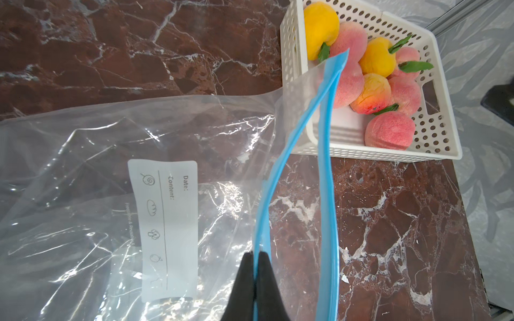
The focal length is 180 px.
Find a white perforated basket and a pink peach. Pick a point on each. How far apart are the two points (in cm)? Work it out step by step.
White perforated basket: at (436, 144), depth ~ 36.5 cm
Pink peach: at (352, 38), depth ~ 31.8 cm
Gap in the image plane ~ 26.1 cm
Depth gap = 36.5 - 31.8 = 4.7 cm
Total distance = sqrt(gap in the image plane**2 + depth gap**2) = sqrt(26.1**2 + 4.7**2) = 26.5 cm
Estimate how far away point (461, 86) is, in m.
0.515
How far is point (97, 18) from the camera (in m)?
0.241
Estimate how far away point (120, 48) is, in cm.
24.3
